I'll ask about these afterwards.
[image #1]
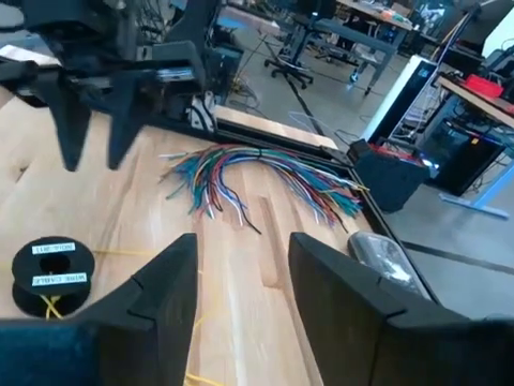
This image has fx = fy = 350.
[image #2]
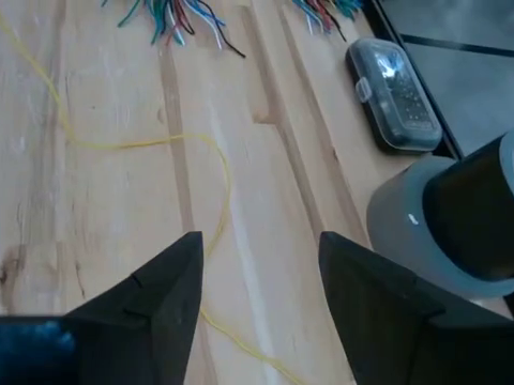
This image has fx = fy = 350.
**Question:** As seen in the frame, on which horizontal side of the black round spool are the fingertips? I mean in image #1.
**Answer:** right

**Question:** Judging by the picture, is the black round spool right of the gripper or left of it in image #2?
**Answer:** right

